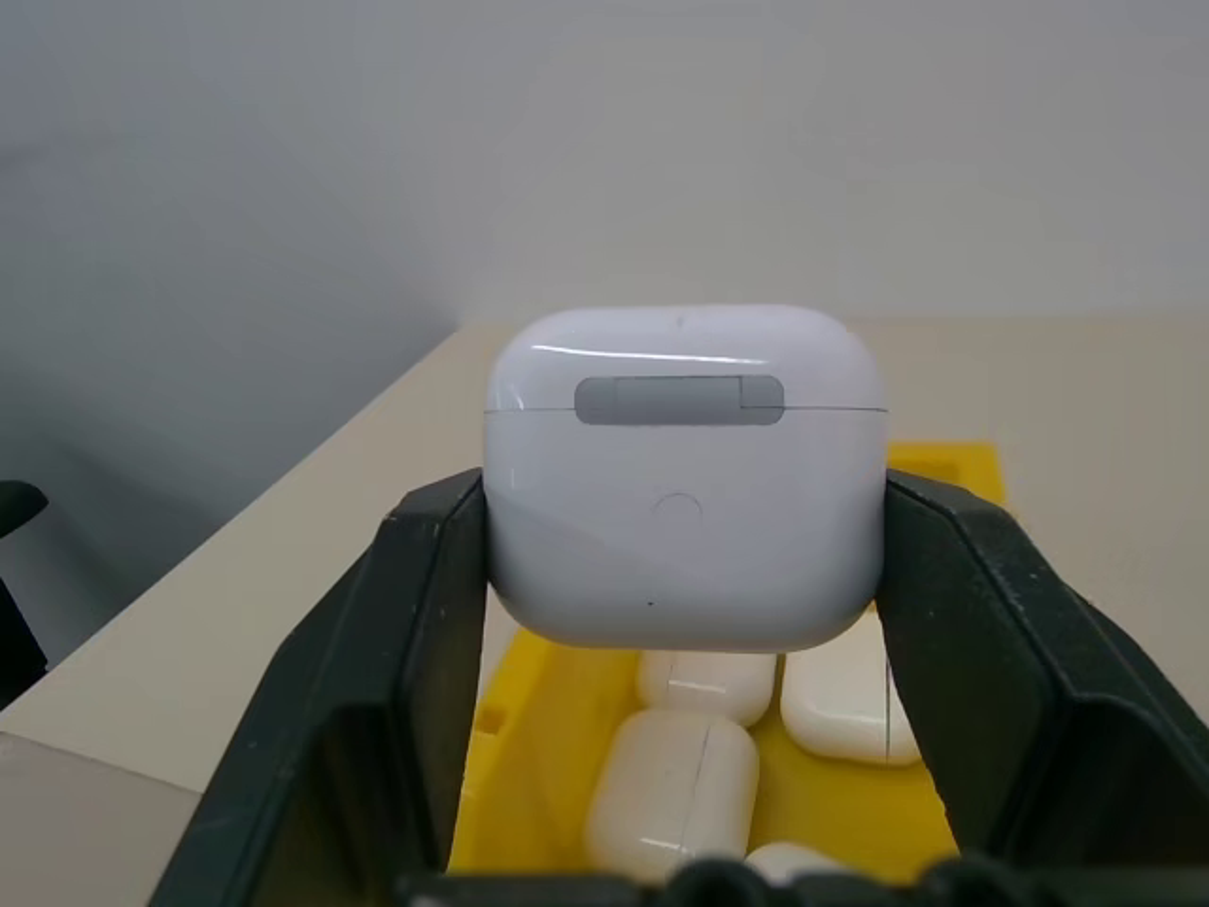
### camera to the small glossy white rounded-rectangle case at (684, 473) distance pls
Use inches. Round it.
3 inches.

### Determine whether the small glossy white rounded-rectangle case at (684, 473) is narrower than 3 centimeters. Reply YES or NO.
NO.

